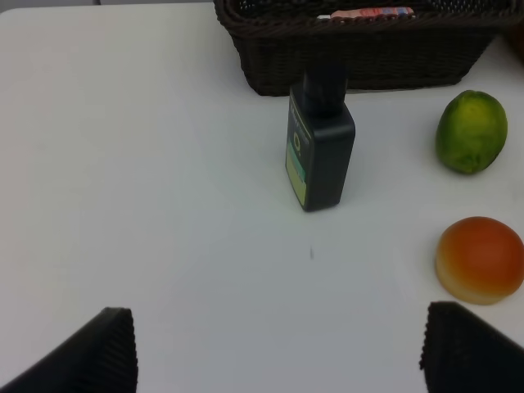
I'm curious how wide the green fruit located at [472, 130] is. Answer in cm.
around 5.7cm
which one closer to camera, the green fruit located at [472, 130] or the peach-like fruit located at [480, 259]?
the peach-like fruit
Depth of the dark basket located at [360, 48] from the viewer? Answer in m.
around 0.470m
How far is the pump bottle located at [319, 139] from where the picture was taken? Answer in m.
around 0.352m
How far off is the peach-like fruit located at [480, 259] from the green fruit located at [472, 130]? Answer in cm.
around 12.7cm
